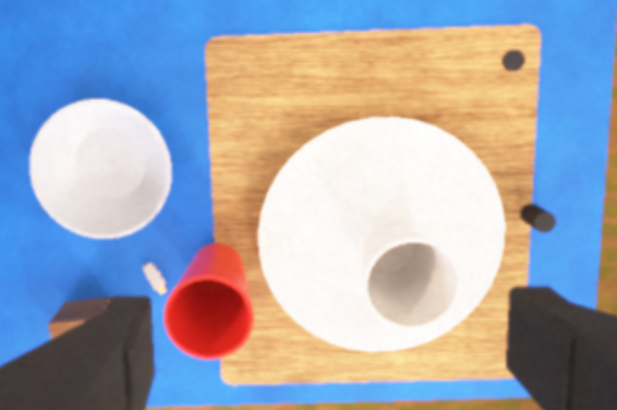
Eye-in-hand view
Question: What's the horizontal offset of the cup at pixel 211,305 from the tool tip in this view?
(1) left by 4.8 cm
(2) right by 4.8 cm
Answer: 1

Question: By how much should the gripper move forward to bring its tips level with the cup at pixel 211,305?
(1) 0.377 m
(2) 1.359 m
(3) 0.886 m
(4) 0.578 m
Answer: 1

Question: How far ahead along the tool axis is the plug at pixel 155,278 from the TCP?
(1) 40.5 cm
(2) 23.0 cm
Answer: 1

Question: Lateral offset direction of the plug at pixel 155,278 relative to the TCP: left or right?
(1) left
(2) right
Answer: 1

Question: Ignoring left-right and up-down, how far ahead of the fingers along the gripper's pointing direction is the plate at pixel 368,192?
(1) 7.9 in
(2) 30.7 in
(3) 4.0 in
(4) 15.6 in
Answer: 4

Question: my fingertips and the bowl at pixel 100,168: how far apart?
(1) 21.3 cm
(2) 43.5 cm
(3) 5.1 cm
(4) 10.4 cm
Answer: 2

